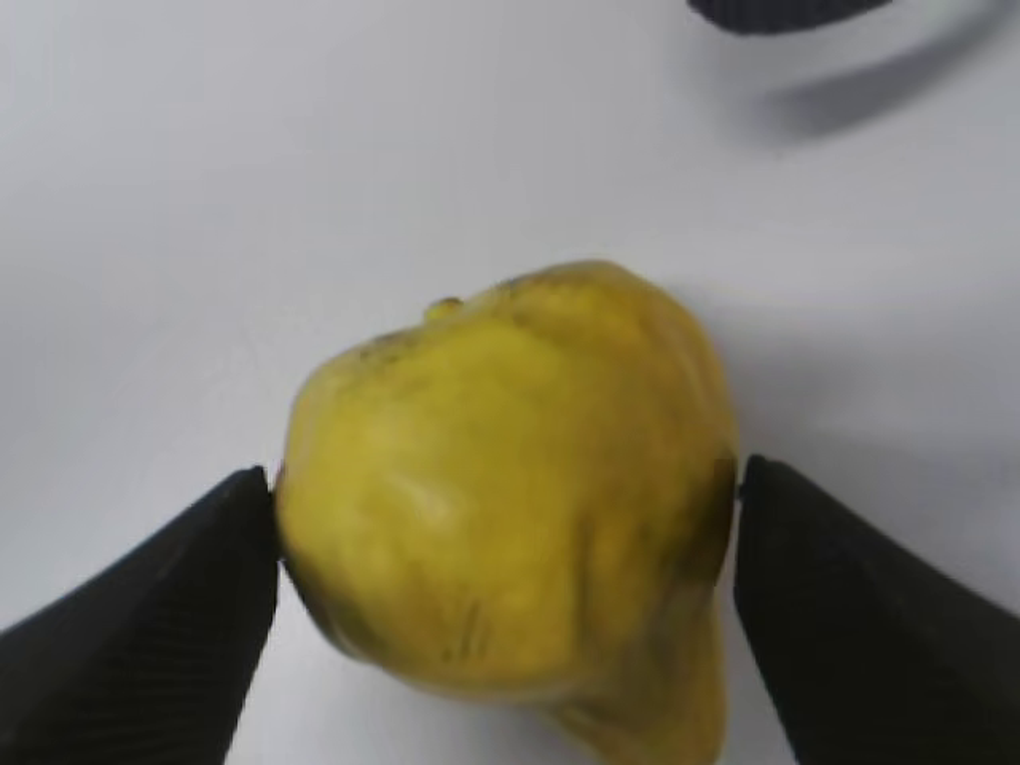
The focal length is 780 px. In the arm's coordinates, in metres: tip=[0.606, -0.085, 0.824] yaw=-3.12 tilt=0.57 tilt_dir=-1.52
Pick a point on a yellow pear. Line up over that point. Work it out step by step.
Yellow pear: at (507, 474)
Where the gripper would land: (506, 517)
Gap right in the picture ≈ 0.000 m
Gap up in the picture ≈ 0.007 m
Picture right, in the arm's axes = (cos(yaw), sin(yaw)) = (cos(-3.12), sin(-3.12)) = (-1.000, -0.022)
Picture up, in the arm's axes = (-sin(yaw), cos(yaw)) = (0.022, -1.000)
Move = gap right × picture right + gap up × picture up = 0.000 × (-1.000, -0.022) + 0.007 × (0.022, -1.000) = (0.000, -0.007) m
New position = tip + move = (0.606, -0.085) + (0.000, -0.007) = (0.606, -0.092) m
Length of the move = √(0.000² + (-0.007)²) = 0.007 m
Lined up already (within 0.02 m)? 0.007 < 0.02, so yes
